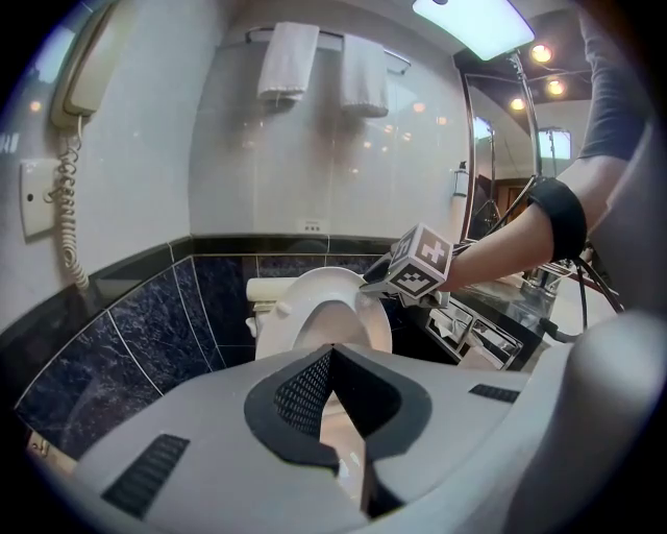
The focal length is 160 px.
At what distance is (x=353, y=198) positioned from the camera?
0.499 meters

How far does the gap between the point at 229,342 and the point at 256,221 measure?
0.519 meters

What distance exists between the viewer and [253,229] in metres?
0.457

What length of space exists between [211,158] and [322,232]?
16.78 inches

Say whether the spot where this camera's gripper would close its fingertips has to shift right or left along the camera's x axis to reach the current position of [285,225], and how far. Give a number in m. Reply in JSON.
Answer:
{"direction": "left", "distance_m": 0.149}

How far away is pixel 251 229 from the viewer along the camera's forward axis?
1.494ft

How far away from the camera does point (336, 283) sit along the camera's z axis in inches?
14.39

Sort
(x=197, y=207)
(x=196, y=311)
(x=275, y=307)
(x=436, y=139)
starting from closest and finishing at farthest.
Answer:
(x=275, y=307) < (x=197, y=207) < (x=196, y=311) < (x=436, y=139)

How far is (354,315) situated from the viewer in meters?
0.359

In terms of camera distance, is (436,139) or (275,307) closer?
(275,307)

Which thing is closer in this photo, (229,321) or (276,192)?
(276,192)

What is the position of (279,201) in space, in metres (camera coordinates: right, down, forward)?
(-0.153, -0.192, 0.448)

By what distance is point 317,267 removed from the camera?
21.53 inches

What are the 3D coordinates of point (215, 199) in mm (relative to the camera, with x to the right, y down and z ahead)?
(-349, -198, 396)

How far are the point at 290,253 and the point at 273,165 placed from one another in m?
0.281

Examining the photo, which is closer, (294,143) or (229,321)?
(294,143)

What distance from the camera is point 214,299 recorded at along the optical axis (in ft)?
1.616

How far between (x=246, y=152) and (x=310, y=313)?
1.587ft

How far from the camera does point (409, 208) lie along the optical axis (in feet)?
1.828

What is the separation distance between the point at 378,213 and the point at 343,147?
0.253 m

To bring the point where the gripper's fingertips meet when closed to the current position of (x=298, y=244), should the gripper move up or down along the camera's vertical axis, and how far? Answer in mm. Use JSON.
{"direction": "up", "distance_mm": 119}

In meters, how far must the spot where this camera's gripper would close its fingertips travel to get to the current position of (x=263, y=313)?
0.382

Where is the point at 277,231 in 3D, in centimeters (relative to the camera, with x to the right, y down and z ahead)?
(-16.5, -10.6, 47.6)

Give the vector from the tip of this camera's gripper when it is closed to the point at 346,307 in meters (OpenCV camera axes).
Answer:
(0.029, 0.044, 0.241)

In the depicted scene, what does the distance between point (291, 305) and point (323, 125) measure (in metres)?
0.532

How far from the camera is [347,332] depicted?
384 mm

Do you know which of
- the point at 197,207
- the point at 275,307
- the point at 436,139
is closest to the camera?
the point at 275,307
